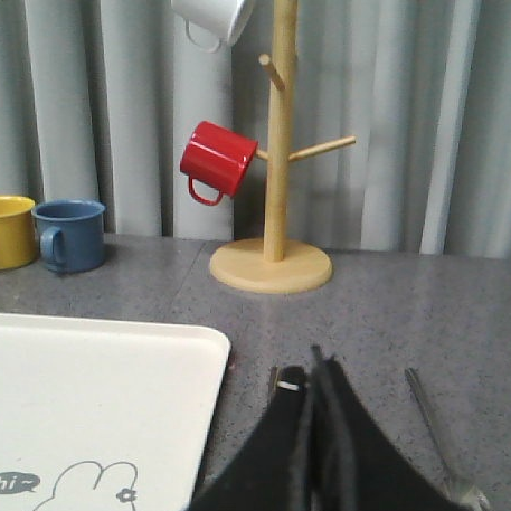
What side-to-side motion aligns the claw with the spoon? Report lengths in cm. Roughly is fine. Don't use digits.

ten centimetres to the right

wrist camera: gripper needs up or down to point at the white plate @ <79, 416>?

down

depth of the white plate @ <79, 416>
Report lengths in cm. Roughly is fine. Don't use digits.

forty centimetres

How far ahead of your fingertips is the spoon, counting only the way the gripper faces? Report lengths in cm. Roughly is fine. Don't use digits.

nineteen centimetres

